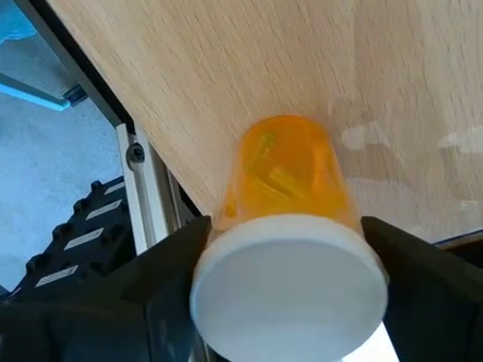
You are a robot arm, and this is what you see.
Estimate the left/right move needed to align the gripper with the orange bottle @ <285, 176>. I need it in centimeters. left 0.3
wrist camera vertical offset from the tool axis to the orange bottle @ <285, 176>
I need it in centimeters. up 2.1
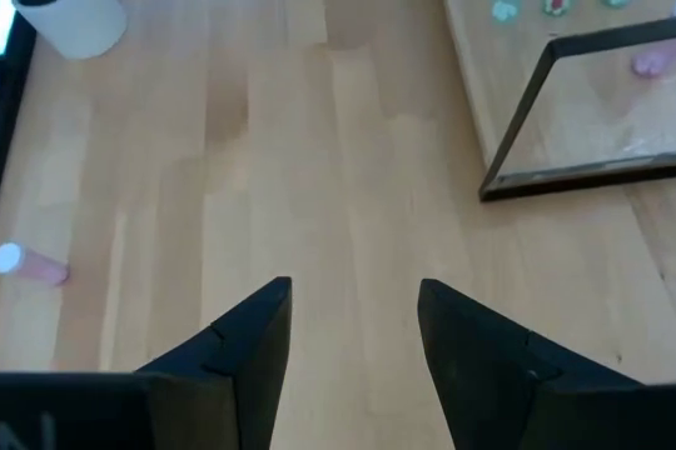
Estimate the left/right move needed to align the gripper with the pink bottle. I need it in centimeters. left 26.6
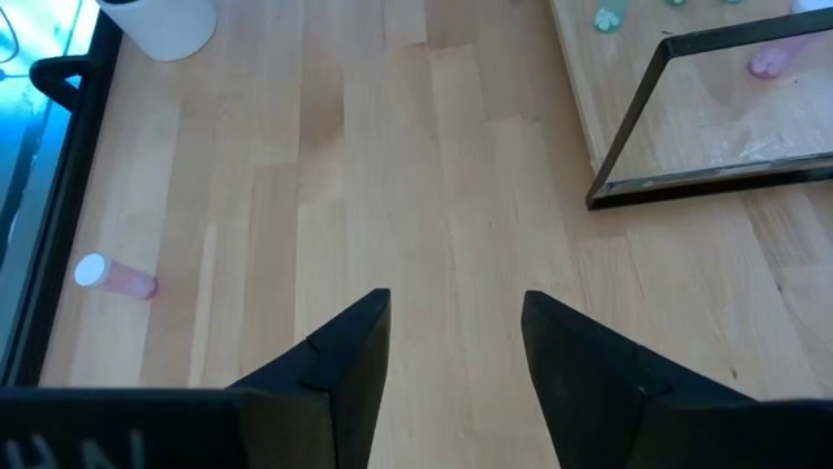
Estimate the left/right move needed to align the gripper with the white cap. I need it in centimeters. left 27.6
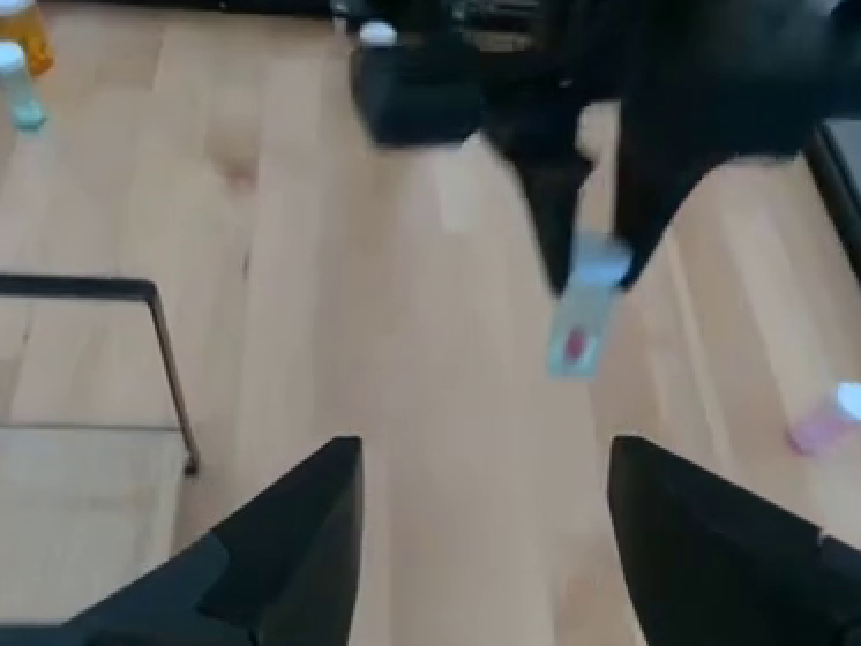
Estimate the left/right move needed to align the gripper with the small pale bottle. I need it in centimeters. right 6.4
